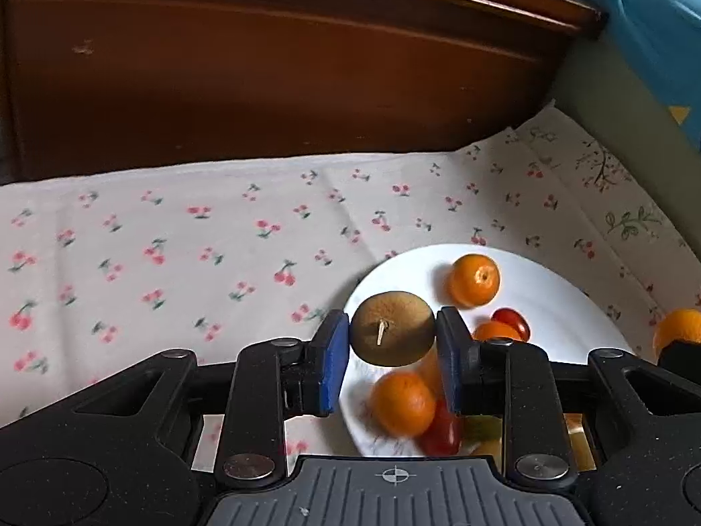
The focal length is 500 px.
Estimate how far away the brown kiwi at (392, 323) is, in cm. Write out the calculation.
True span ≈ 2.2 cm
Edge pixels: (392, 291), (392, 366)
Apparent span = 366 − 291 = 75 px
Depth = focal length × true span ÷ apparent span = 500 × 2.2 ÷ 75 = 14.7 cm
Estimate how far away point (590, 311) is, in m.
0.329
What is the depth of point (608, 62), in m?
0.392
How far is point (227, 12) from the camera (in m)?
0.303
